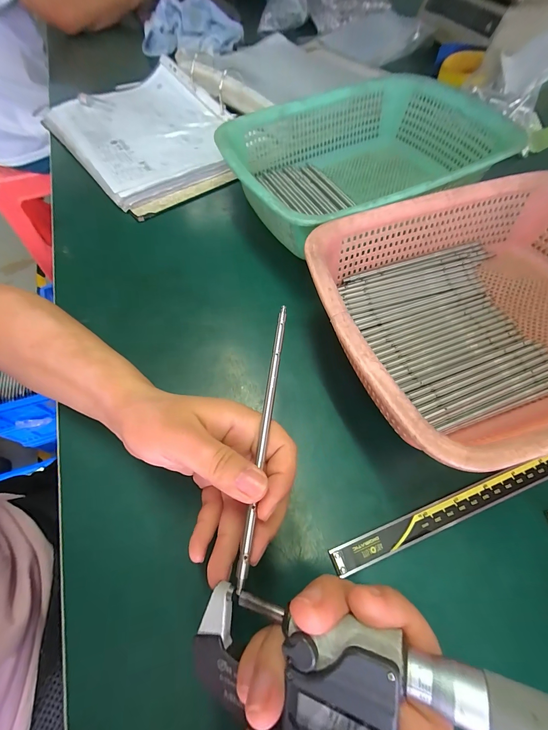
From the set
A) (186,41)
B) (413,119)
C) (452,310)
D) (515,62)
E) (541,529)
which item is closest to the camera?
(541,529)

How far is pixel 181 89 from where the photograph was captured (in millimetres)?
489

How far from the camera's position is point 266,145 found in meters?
0.397

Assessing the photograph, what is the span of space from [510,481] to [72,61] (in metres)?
1.086

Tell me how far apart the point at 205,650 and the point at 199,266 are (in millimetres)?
329

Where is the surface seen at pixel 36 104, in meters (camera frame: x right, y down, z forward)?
(-0.595, -0.654, 0.741)

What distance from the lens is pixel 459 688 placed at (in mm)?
101

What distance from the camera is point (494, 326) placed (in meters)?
0.277

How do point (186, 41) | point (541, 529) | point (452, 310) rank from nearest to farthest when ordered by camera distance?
point (541, 529), point (452, 310), point (186, 41)

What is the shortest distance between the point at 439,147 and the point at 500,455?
413 millimetres

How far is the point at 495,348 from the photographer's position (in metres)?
0.262

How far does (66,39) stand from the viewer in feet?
2.112

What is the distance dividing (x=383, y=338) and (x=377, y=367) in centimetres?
9.6

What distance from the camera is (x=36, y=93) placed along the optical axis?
72.5cm

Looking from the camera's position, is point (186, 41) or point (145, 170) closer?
point (145, 170)

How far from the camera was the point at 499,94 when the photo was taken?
17.09 inches

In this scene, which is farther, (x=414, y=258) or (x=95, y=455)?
(x=414, y=258)

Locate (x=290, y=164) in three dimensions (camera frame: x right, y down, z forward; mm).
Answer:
(23, -277, 409)

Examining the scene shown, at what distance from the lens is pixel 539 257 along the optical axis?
317mm

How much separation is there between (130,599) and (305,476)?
140 millimetres

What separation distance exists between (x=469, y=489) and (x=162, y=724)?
236 millimetres

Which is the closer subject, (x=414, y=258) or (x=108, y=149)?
(x=414, y=258)

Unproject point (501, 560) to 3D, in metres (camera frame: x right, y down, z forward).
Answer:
(0.149, 0.128, 0.194)
